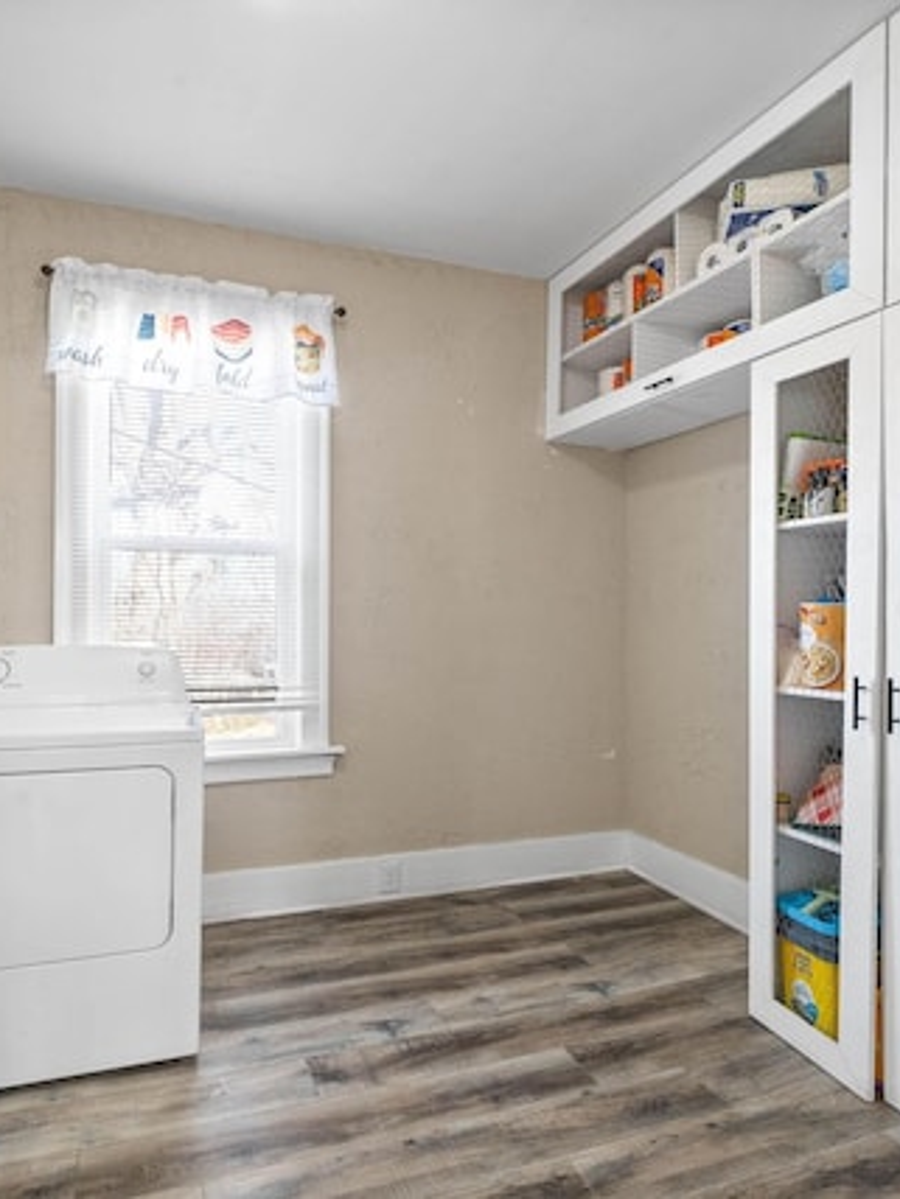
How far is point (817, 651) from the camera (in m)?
2.004
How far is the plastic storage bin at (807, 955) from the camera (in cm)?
202.9
